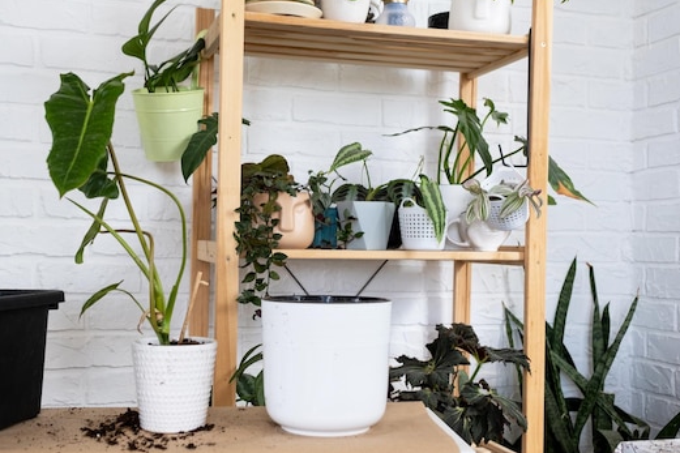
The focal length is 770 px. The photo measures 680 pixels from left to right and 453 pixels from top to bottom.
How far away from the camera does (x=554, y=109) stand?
213 cm

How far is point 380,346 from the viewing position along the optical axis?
1157 millimetres

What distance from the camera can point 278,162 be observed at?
1.63 meters

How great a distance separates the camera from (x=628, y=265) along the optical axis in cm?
219

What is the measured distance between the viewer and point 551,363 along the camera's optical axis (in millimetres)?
1973

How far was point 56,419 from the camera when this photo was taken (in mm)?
1228

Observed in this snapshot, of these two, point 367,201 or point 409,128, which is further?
point 409,128

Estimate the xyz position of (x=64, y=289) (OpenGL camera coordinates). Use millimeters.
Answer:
(-632, -144, -1755)

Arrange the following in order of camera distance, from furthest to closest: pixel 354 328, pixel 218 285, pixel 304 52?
1. pixel 304 52
2. pixel 218 285
3. pixel 354 328

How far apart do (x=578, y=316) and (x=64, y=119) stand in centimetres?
155

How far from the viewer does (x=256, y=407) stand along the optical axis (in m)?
1.35

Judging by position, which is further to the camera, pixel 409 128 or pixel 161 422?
pixel 409 128

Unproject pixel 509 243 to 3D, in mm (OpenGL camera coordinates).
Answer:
(450, -45, -2072)

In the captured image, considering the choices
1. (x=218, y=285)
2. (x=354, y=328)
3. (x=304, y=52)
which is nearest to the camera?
(x=354, y=328)

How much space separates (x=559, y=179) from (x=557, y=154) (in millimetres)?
359

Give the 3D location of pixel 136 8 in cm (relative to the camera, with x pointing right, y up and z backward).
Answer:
(-48, 51, -181)

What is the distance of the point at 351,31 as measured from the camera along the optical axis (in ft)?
5.26

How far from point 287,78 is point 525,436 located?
1004 mm

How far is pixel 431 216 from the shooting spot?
1.62 meters

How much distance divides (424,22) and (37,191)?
1.05 m

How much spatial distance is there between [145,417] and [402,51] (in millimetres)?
1022

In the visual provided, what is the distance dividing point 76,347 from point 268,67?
81cm

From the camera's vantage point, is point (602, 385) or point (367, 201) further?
point (602, 385)
